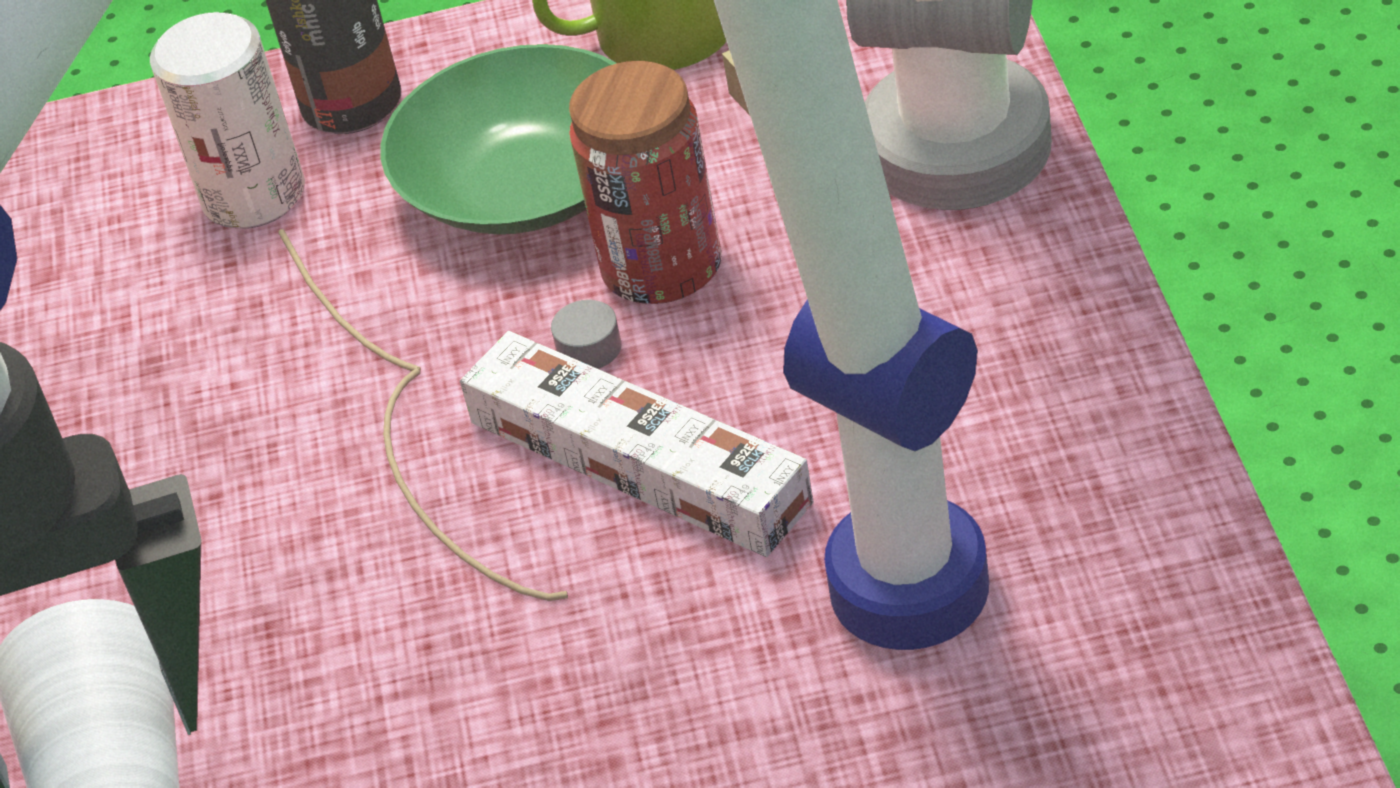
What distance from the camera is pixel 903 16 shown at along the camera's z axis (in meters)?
1.549

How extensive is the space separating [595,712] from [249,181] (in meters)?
0.450

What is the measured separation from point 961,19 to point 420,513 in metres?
0.403

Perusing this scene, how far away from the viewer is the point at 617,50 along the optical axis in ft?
5.779

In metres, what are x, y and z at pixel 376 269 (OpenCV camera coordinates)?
(-0.194, -0.075, 1.667)

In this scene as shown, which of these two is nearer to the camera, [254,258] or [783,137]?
[783,137]

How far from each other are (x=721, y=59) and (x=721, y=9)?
646 mm

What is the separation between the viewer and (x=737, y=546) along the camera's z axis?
147.6 cm

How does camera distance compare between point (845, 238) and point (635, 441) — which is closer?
point (845, 238)

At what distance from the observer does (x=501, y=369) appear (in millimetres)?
1541

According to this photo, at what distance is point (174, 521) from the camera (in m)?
0.929

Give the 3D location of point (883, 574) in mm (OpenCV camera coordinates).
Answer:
(92, 90, 1395)

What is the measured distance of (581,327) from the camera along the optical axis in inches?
62.09

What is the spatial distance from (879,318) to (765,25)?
7.63 inches

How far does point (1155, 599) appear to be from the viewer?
1.413 metres

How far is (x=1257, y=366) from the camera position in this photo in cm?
264.4

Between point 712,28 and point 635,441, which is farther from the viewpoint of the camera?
point 712,28
